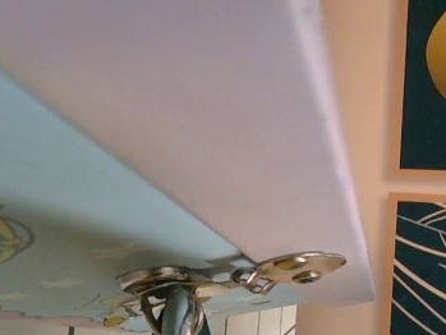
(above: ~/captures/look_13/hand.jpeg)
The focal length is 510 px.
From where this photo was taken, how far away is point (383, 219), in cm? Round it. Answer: About 68 centimetres
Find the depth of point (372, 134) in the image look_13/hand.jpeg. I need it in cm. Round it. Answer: About 70 centimetres
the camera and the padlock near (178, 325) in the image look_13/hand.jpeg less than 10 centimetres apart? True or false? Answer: True
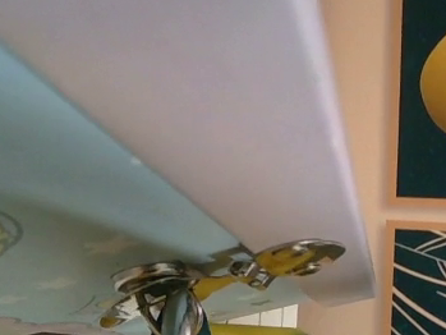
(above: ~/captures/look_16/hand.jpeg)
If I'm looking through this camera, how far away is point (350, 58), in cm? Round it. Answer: About 74 centimetres
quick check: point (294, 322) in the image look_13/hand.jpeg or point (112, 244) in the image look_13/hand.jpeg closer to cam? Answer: Point (112, 244) in the image look_13/hand.jpeg
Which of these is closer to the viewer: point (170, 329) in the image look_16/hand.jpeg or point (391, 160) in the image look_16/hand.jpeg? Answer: Point (170, 329) in the image look_16/hand.jpeg
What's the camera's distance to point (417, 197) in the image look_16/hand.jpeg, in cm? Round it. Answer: About 68 centimetres
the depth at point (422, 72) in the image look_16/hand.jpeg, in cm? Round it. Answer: About 71 centimetres
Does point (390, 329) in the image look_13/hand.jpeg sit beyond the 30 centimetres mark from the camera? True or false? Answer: True
